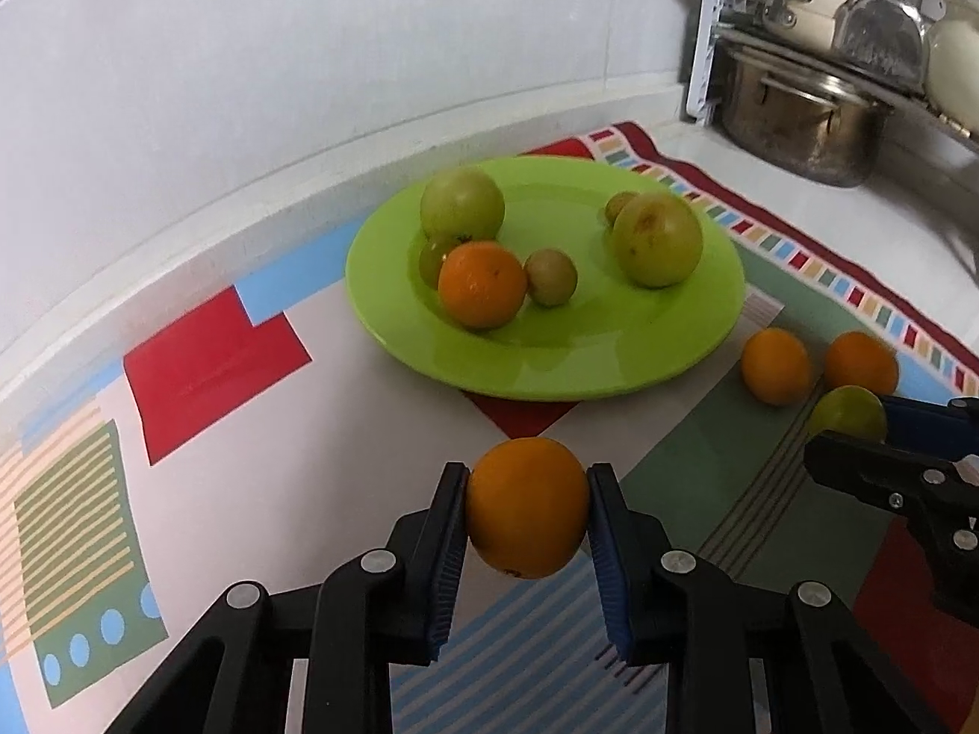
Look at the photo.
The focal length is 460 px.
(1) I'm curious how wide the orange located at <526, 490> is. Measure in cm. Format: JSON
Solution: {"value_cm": 2.9}
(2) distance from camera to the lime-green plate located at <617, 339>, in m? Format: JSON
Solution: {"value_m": 0.210}
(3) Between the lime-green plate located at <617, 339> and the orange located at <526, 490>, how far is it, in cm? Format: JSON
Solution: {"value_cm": 12.5}
